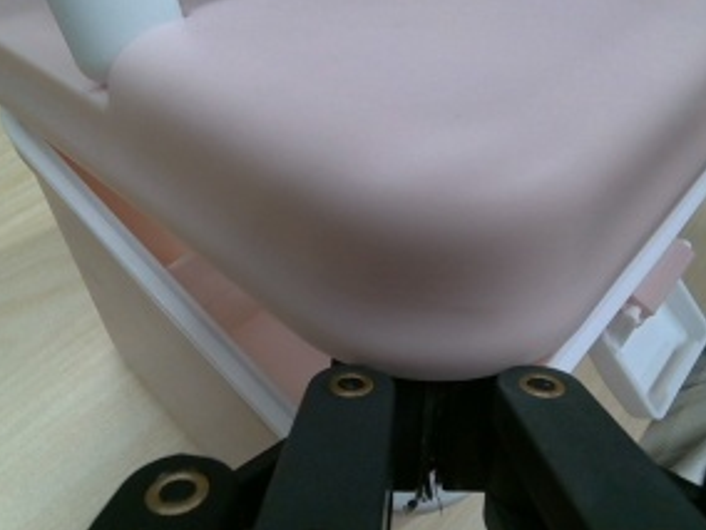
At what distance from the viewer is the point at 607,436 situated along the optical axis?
0.201 ft

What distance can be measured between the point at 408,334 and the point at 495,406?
0.61 inches

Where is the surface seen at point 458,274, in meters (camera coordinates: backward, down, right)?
(-0.072, 0.001, 0.014)

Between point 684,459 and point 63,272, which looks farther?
point 684,459

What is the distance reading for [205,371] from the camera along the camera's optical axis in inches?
4.64

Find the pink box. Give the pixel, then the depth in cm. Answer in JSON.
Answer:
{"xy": [438, 162], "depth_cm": 7.2}

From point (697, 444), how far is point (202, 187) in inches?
14.56

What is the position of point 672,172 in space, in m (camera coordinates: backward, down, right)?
(-0.103, -0.018, 0.062)

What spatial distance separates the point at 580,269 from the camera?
0.081 metres

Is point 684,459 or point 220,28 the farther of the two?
point 684,459

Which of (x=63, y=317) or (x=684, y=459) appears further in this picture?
(x=684, y=459)

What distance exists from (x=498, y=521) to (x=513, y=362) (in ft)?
0.074

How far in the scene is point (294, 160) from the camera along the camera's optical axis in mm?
74

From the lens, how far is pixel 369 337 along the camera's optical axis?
3.09 inches

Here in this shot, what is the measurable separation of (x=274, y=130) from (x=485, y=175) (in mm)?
30

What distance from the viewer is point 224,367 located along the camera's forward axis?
3.69 inches

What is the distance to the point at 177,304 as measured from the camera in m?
0.100

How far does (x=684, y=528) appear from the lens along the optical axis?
4.8 centimetres
